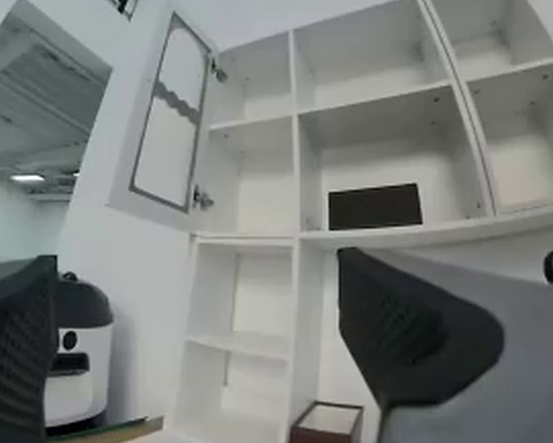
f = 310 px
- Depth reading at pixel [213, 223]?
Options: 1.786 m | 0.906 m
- 0.906 m
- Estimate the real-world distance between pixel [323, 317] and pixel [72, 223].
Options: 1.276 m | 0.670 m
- 1.276 m
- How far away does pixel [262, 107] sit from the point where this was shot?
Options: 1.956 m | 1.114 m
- 1.114 m
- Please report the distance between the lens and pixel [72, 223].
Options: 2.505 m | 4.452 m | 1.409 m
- 1.409 m
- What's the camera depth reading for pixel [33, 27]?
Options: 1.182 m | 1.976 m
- 1.182 m
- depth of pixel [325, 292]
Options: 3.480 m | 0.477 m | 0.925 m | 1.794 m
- 0.925 m
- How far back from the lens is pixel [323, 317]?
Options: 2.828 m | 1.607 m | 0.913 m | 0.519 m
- 0.913 m
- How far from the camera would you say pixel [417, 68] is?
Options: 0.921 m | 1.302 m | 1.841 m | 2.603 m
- 0.921 m
